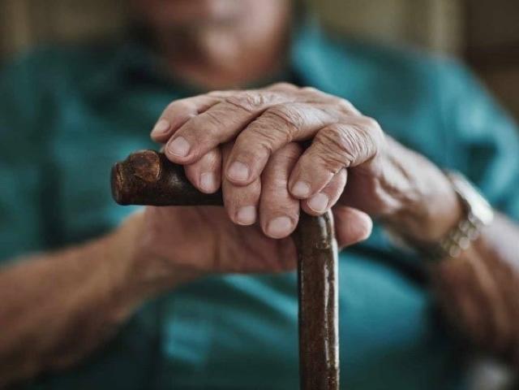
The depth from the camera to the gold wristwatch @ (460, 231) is 76.1 cm.
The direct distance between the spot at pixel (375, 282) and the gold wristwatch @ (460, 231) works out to 12.3 cm.
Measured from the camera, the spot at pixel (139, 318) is 83.8 cm away.
